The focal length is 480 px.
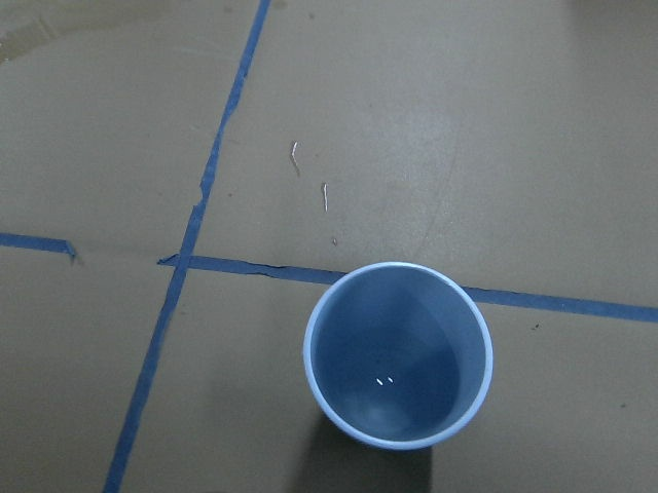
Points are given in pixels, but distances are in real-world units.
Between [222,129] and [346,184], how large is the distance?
115mm

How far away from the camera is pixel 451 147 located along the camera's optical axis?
0.37 meters

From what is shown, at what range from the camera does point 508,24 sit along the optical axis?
42.4 centimetres

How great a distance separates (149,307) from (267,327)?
0.08 m

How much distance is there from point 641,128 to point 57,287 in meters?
0.45

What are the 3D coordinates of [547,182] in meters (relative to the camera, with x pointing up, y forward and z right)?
(0.046, 0.350, 0.160)

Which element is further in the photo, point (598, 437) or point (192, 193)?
point (192, 193)

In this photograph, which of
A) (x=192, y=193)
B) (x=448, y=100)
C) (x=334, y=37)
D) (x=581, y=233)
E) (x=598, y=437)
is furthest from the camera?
(x=334, y=37)

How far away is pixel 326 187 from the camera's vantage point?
35.7cm

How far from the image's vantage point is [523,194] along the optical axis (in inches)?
13.64

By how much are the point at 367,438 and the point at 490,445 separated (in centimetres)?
12.8

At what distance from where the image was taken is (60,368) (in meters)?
0.31

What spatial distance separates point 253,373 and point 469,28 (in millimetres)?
347

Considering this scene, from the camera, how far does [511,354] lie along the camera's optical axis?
0.30 metres

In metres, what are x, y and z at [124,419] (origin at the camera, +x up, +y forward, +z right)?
(-0.107, 0.290, -0.125)

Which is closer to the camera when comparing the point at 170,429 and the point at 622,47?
the point at 170,429

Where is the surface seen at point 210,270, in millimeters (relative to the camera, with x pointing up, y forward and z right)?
(-18, 332, -84)

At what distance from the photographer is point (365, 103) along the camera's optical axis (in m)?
0.39

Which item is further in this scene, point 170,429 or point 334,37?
point 334,37

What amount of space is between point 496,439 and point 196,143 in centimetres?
30.1

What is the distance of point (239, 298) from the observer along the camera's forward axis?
321 mm

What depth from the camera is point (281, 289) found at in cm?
32.3

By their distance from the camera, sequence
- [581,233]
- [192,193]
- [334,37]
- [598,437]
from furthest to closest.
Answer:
1. [334,37]
2. [192,193]
3. [581,233]
4. [598,437]
